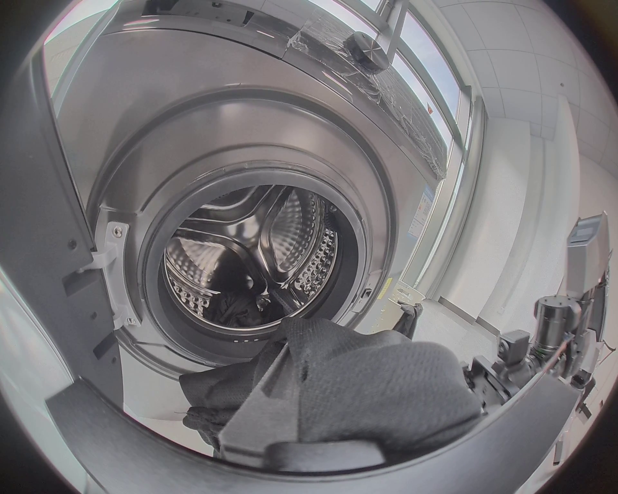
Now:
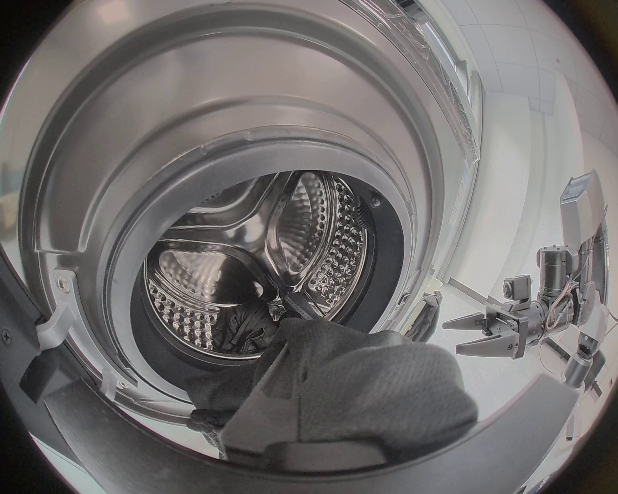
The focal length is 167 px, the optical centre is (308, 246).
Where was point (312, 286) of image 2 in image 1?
[297, 284]
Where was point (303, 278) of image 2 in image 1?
[290, 276]
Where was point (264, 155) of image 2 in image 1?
[255, 174]
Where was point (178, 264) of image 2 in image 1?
[182, 251]
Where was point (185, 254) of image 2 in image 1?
[189, 243]
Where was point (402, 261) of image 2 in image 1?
[359, 256]
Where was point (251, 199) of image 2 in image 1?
[251, 202]
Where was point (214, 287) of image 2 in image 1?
[210, 275]
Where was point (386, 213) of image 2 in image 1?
[343, 216]
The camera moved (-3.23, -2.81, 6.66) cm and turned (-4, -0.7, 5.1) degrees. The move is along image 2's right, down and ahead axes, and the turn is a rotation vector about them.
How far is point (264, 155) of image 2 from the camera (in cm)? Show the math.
In image 1: (255, 174)
Lens distortion: too large to triangulate
Depth ~ 7.2 cm
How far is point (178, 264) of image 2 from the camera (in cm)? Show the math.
In image 1: (182, 251)
Lens distortion: too large to triangulate
Depth ~ 33.3 cm
